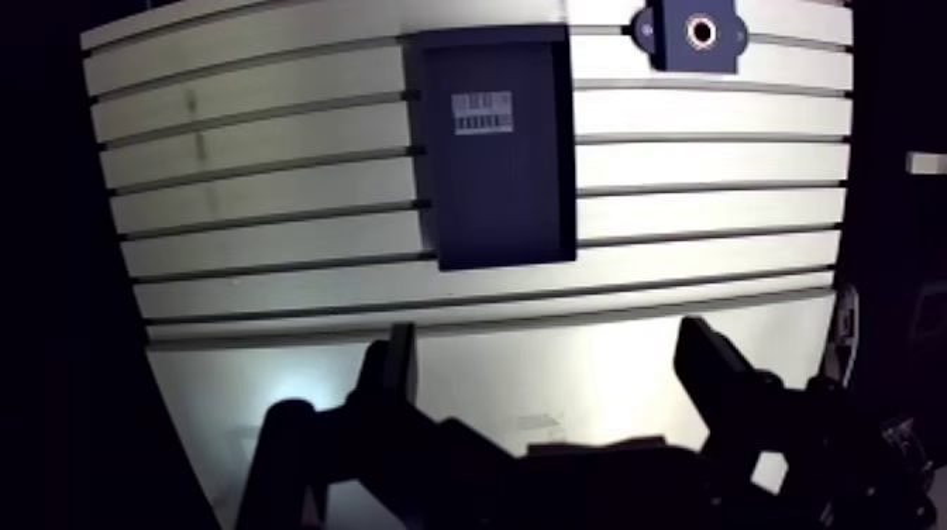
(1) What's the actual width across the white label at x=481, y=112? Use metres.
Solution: Looks like 0.051 metres.
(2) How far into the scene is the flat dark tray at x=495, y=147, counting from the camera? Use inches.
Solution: Around 18.3 inches.
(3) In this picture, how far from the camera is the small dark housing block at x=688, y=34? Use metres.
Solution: It's 0.407 metres away.
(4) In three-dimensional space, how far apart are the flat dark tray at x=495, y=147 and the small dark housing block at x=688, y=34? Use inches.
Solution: 8.0 inches or so.
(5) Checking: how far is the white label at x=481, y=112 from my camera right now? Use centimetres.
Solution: 45.2 centimetres or so.
